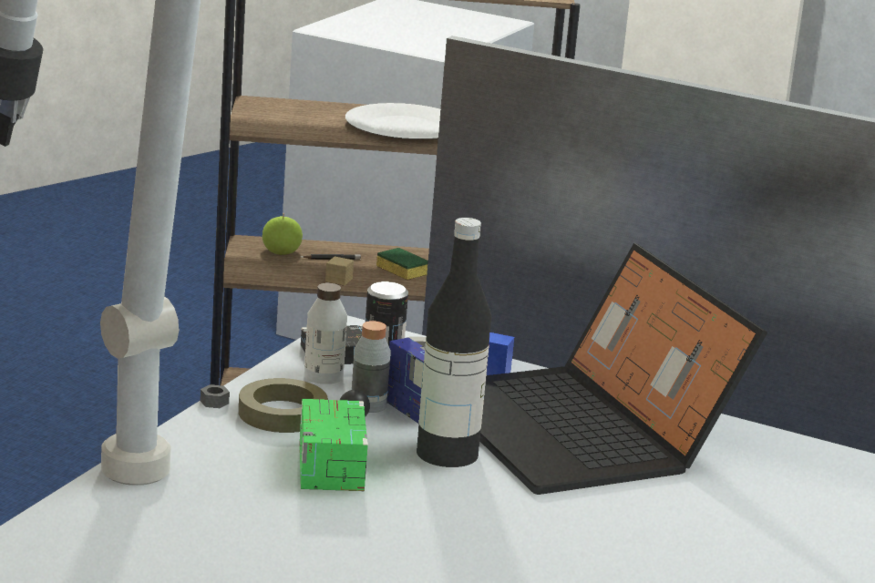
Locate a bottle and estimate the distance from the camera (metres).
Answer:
(325, 337), 2.576 metres

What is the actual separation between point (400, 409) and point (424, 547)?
1.160 ft

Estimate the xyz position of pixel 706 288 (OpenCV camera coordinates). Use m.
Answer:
(0.394, -0.005, 2.912)

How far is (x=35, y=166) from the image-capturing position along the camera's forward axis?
5957 mm

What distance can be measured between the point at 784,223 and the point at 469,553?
865 mm

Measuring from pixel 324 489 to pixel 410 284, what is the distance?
5.019ft

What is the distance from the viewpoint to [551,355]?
120.51 inches

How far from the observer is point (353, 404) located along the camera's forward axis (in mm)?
2403

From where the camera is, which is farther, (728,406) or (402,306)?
(728,406)

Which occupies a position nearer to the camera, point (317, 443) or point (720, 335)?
point (317, 443)

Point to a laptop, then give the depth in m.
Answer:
[623, 386], 2.574 m

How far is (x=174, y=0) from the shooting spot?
2.057 metres

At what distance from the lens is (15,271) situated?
5.339 metres

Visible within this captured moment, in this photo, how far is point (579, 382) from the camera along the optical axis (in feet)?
8.666

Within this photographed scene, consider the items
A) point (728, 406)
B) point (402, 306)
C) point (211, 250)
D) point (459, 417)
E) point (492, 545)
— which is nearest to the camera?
point (492, 545)

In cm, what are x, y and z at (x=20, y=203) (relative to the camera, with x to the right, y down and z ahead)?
(-122.4, -25.8, 584.1)

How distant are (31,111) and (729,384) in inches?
151.80

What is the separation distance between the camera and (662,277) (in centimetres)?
259.0

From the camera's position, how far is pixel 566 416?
2533 millimetres
